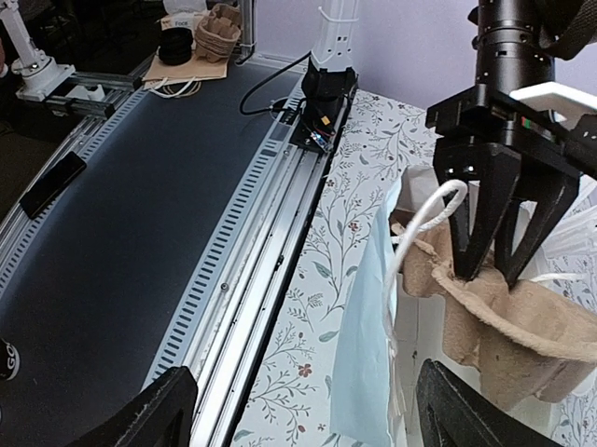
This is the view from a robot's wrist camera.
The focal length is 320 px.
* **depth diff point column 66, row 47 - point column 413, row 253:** 209.3 cm
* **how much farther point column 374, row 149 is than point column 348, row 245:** 11.8 cm
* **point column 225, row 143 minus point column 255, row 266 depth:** 12.5 cm
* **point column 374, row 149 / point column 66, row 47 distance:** 344.7 cm
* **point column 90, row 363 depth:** 35.5 cm
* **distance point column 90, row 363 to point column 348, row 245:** 43.3 cm
